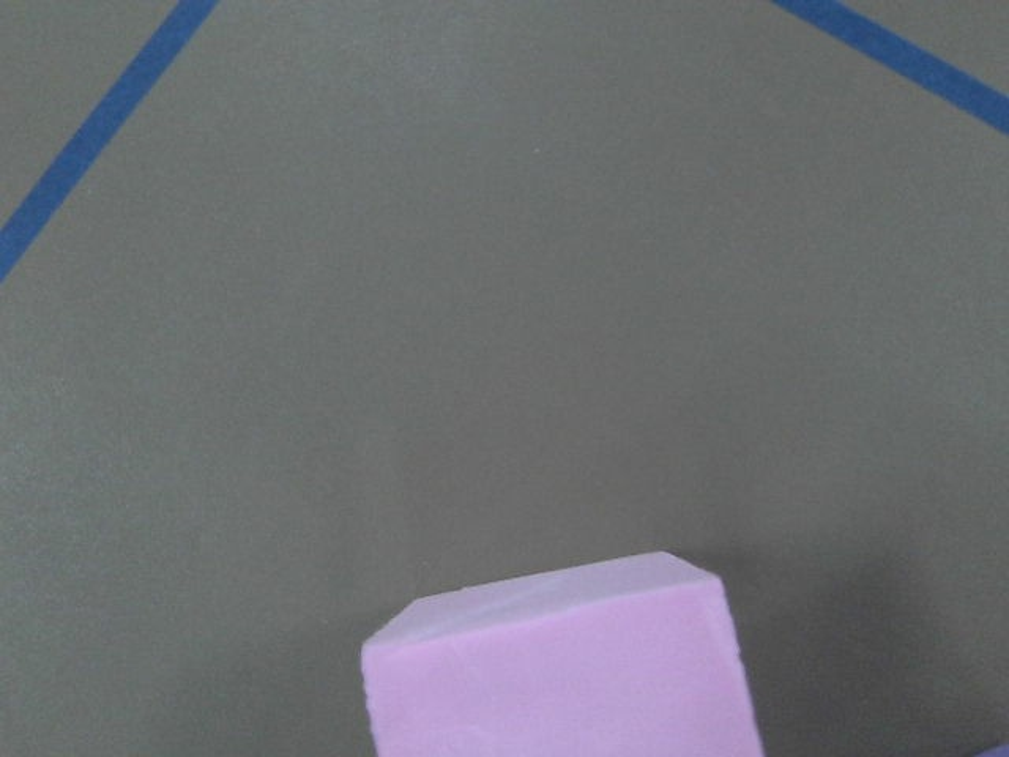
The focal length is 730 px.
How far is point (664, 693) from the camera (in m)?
0.118
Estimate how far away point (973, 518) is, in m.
0.181
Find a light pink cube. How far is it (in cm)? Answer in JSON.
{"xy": [607, 658], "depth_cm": 11.9}
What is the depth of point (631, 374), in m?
0.191
